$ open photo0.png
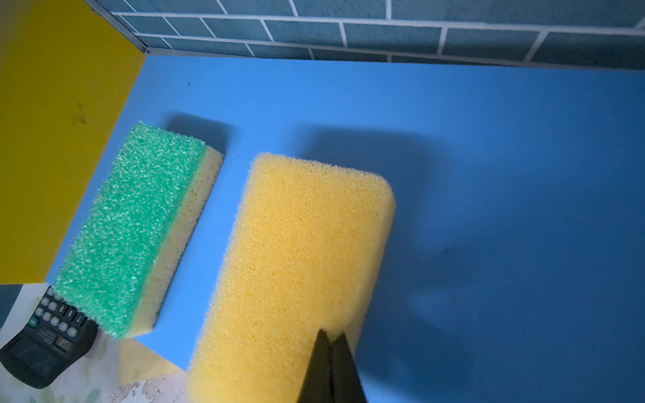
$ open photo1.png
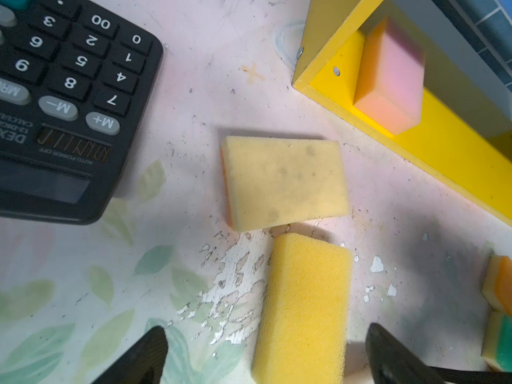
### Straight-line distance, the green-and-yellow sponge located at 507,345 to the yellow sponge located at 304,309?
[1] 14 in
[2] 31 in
[1]

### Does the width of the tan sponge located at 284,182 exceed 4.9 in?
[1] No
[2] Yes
[1]

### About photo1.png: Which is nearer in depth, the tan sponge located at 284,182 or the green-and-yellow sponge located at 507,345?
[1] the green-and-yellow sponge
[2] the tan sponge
[2]

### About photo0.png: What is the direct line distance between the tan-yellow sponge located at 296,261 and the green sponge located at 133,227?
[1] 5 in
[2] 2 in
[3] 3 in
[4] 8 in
[1]

